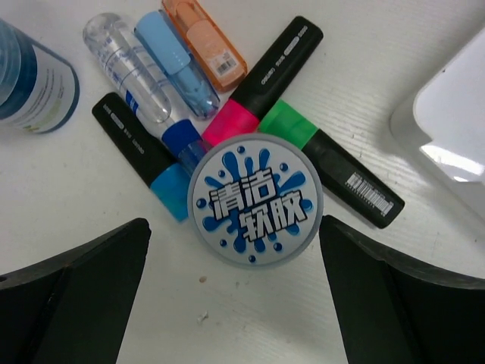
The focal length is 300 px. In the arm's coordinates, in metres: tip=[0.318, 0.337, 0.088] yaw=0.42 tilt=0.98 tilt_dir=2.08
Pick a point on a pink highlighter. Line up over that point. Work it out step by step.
Pink highlighter: pixel (258, 92)
Going straight down, the gripper lands at: (233, 222)
Offset right in the picture ≈ 0.010 m
Offset up in the picture ≈ 0.082 m
Picture right, in the arm's axes = (cos(yaw), sin(yaw)) = (cos(0.42), sin(0.42)) = (0.913, 0.408)
Picture up, in the arm's axes = (-sin(yaw), cos(yaw)) = (-0.408, 0.913)
Move = offset right × picture right + offset up × picture up = 0.010 × (0.913, 0.408) + 0.082 × (-0.408, 0.913) = (-0.024, 0.079) m
New position = tip + move = (0.318, 0.337) + (-0.024, 0.079) = (0.294, 0.416) m
Length of the move = √((-0.024)² + 0.079²) = 0.083 m
Lined up before the move (within 0.02 m)? 0.083 ≥ 0.02, so no
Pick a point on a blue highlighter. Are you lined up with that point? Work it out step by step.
Blue highlighter: pixel (155, 32)
Going straight down, the gripper lands at: (233, 222)
Offset right in the picture ≈ -0.061 m
Offset up in the picture ≈ 0.129 m
Picture right, in the arm's axes = (cos(yaw), sin(yaw)) = (cos(0.42), sin(0.42)) = (0.913, 0.408)
Picture up, in the arm's axes = (-sin(yaw), cos(yaw)) = (-0.408, 0.913)
Move = offset right × picture right + offset up × picture up = -0.061 × (0.913, 0.408) + 0.129 × (-0.408, 0.913) = (-0.108, 0.093) m
New position = tip + move = (0.318, 0.337) + (-0.108, 0.093) = (0.210, 0.430) m
Length of the move = √((-0.108)² + 0.093²) = 0.143 m
Lined up (within 0.02 m)? 0.143 ≥ 0.02, so no
